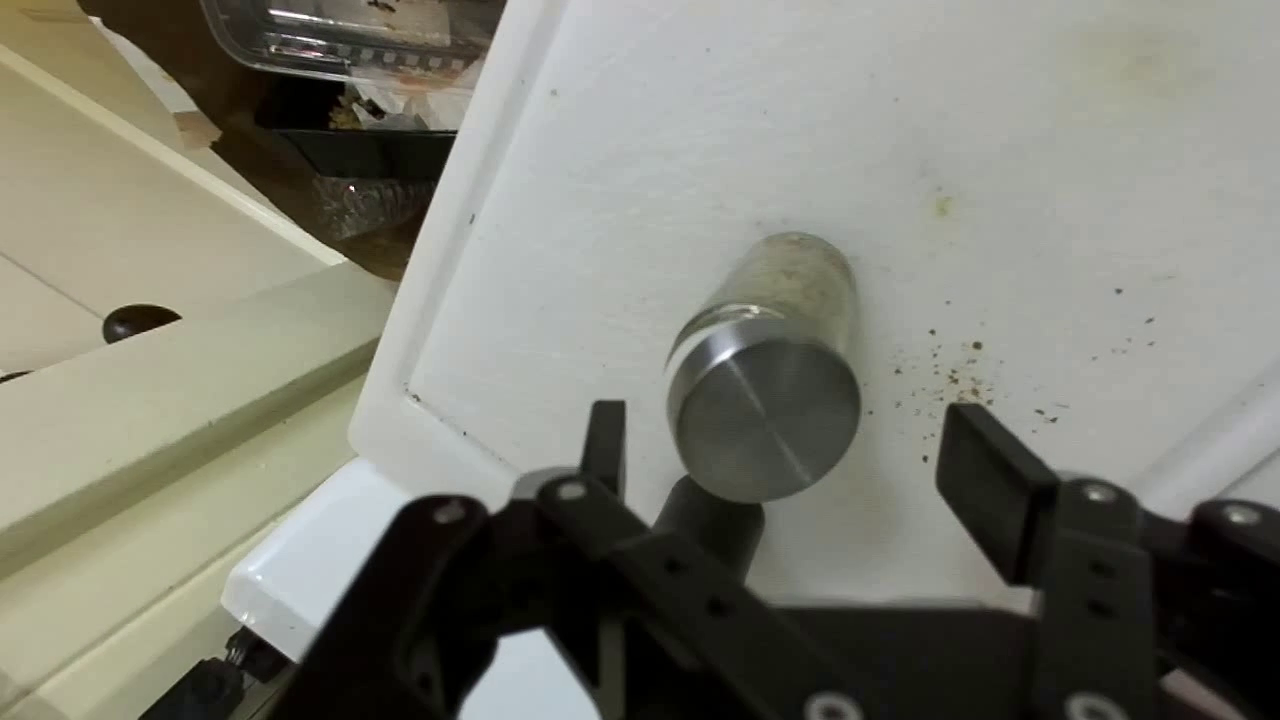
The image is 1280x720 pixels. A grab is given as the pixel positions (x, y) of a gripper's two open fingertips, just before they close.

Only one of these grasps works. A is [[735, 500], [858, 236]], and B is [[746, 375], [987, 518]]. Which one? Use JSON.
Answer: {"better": "A", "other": "finger_hits_object"}

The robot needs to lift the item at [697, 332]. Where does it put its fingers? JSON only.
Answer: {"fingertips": [[647, 318], [898, 435]]}

